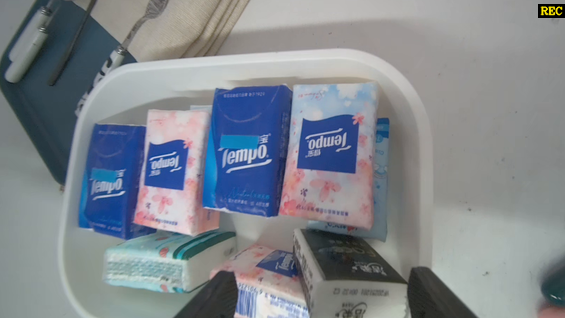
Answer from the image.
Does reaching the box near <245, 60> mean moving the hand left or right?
Left.
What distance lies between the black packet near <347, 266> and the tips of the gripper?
2.7 centimeters.
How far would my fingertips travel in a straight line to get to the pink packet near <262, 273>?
6.3 centimeters.
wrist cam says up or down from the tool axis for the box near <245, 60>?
Up.
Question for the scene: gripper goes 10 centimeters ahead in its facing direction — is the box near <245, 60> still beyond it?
Nope.
